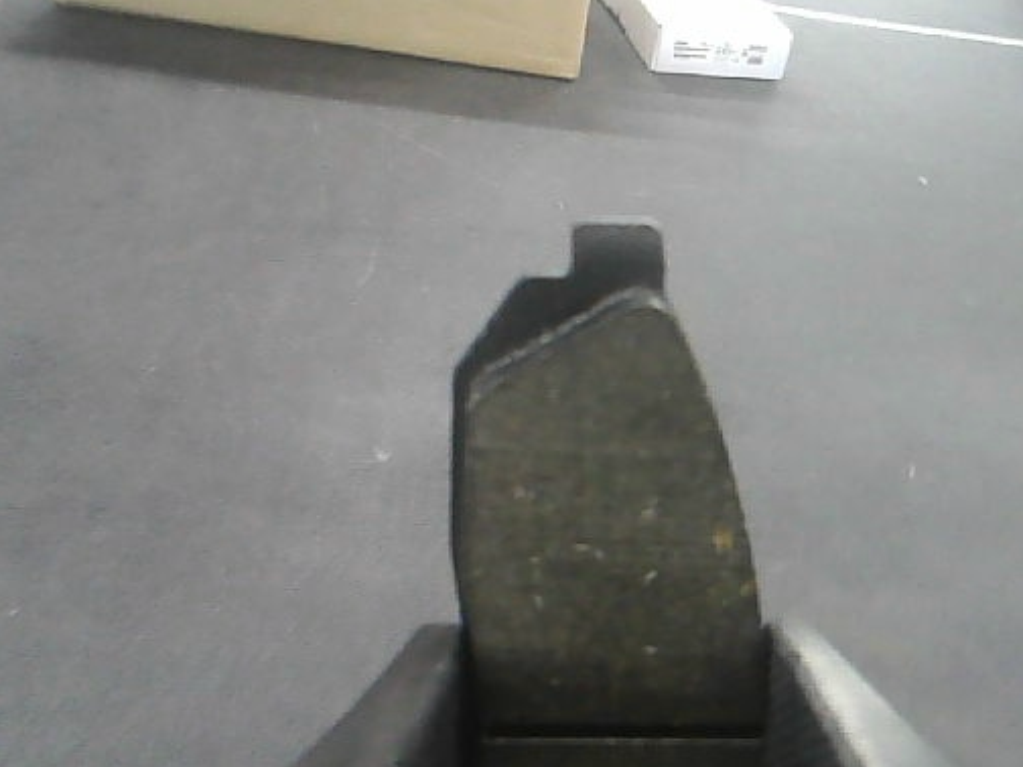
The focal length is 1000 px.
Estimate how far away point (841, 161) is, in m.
0.873
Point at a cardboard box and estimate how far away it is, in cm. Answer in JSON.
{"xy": [530, 35], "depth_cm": 88.8}
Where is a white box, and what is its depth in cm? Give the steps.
Pixel: (685, 35)
Edges: (630, 37), (790, 37)
Span in the image = 790 − 630 = 160 px
Physical span ≈ 15.8 cm
Depth = focal length × physical span ÷ span in the image = 1000 × 15.8 ÷ 160 = 98.8 cm
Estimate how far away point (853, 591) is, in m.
0.459
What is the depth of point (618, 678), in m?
0.116
